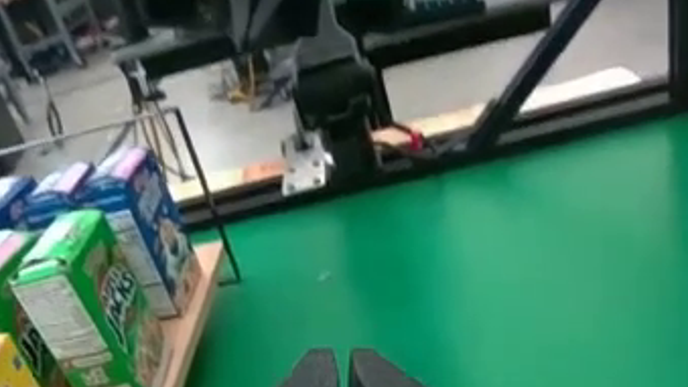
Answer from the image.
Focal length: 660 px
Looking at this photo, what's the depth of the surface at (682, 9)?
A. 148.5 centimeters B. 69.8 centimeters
B
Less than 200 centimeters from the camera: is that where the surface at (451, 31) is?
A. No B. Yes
B
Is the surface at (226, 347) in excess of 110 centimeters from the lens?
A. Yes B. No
B
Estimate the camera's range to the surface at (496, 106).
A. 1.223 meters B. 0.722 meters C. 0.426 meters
B
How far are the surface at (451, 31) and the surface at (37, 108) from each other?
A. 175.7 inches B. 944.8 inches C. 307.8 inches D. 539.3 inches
A
